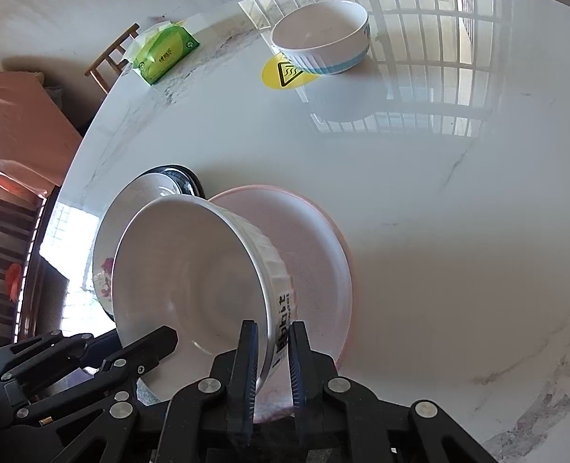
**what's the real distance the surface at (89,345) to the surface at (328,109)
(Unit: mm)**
They're about 302 mm apart.

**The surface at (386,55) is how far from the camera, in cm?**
I'd say 28.6 cm.

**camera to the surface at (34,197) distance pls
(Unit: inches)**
It's roughly 71.1 in from the lens.

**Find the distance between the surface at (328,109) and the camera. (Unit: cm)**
I'd estimate 29.0 cm.

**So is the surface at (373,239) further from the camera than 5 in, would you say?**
Yes

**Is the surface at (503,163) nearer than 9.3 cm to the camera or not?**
No

